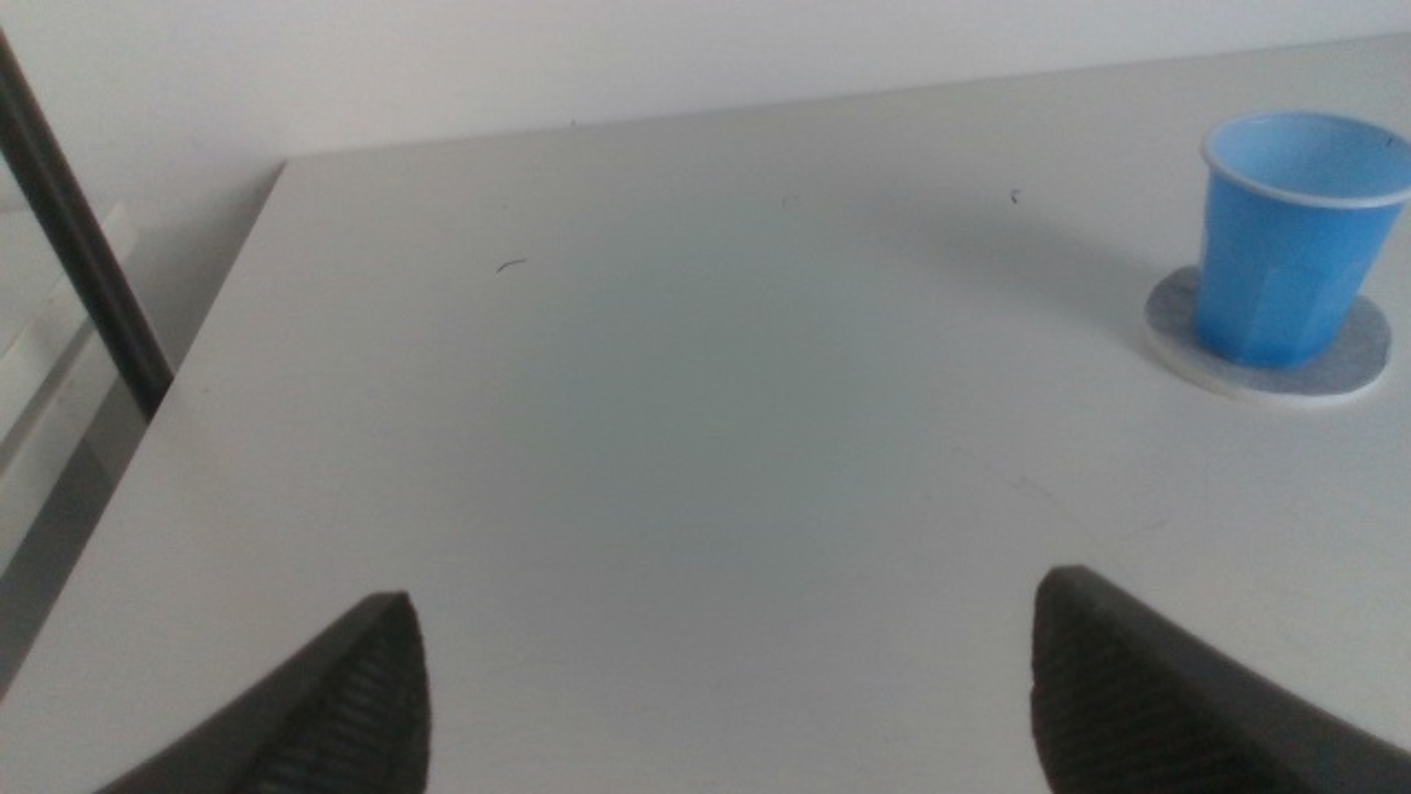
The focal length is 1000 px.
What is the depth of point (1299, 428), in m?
0.376
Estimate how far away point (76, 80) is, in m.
0.600
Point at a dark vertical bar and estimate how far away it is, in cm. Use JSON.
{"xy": [47, 179], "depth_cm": 39.3}
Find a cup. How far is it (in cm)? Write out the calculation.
Location: (1310, 168)
Opposite edges: (1298, 364), (1308, 113)
Size in the image = sqrt((1308 - 1298)**2 + (364 - 113)**2) = 251 px
Physical size ~ 9.5 cm
Depth = focal length * physical size / size in the image = 1000 * 9.5 / 251 = 37.8 cm
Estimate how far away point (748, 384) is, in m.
0.424
